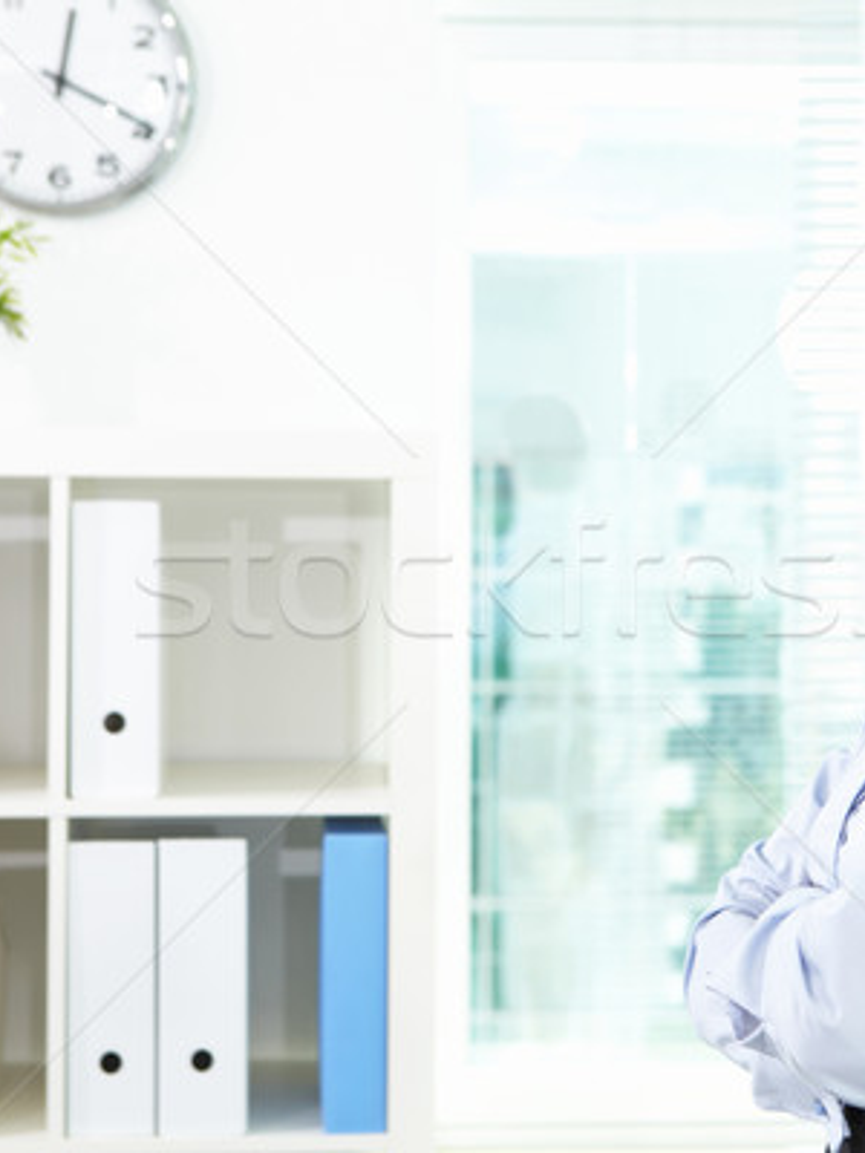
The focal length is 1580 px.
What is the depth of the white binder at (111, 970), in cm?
173.0
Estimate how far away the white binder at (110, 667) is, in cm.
172.3
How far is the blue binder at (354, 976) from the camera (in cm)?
174.7
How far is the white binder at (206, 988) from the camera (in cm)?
174.4
